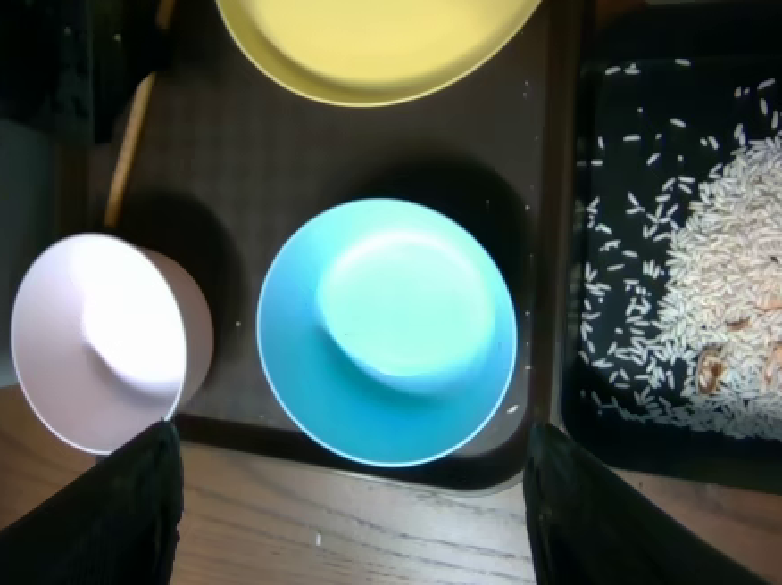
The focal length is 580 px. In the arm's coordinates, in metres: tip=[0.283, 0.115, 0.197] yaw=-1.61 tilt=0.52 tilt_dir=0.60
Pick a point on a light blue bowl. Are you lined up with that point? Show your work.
Light blue bowl: at (384, 309)
Going straight down, the gripper lands at: (481, 327)
Error right in the image ≈ -0.049 m
Error up in the image ≈ 0.007 m
Image right, in the arm's axes = (cos(yaw), sin(yaw)) = (cos(-1.61), sin(-1.61)) = (-0.039, -0.999)
Image up, in the arm's axes = (-sin(yaw), cos(yaw)) = (0.999, -0.039)
Move = error right × image right + error up × image up = -0.049 × (-0.039, -0.999) + 0.007 × (0.999, -0.039) = (0.009, 0.049) m
Goal = tip + move = (0.283, 0.115) + (0.009, 0.049) = (0.292, 0.164) m
Distance to move = √(0.009² + 0.049²) = 0.050 m
Lined up (within 0.02 m)? 0.050 ≥ 0.02, so no
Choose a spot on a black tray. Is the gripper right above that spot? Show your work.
Black tray: at (257, 156)
Going straight down, the gripper lands at: (481, 327)
Error right in the image ≈ -0.124 m
Error up in the image ≈ 0.090 m
Image right, in the arm's axes = (cos(yaw), sin(yaw)) = (cos(-1.61), sin(-1.61)) = (-0.039, -0.999)
Image up, in the arm's axes = (-sin(yaw), cos(yaw)) = (0.999, -0.039)
Move = error right × image right + error up × image up = -0.124 × (-0.039, -0.999) + 0.090 × (0.999, -0.039) = (0.095, 0.120) m
Goal = tip + move = (0.283, 0.115) + (0.095, 0.120) = (0.378, 0.235) m
Distance to move = √(0.095² + 0.120²) = 0.153 m
Lined up (within 0.02 m)? 0.153 ≥ 0.02, so no
